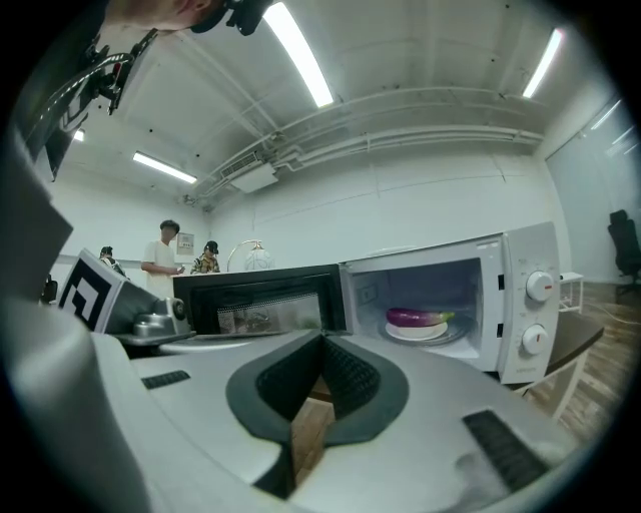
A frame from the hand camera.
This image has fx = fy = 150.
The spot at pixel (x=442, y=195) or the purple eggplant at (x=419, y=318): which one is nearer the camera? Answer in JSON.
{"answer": "purple eggplant at (x=419, y=318)"}

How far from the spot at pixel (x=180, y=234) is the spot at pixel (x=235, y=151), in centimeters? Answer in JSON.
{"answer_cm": 256.8}

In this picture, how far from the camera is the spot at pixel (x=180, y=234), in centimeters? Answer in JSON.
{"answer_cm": 307.5}

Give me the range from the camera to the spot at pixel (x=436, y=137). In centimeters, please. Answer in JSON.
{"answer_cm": 168.4}

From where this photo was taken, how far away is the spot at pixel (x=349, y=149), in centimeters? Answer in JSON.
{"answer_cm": 211.8}

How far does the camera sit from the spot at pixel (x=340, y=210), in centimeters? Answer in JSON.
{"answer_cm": 252.9}

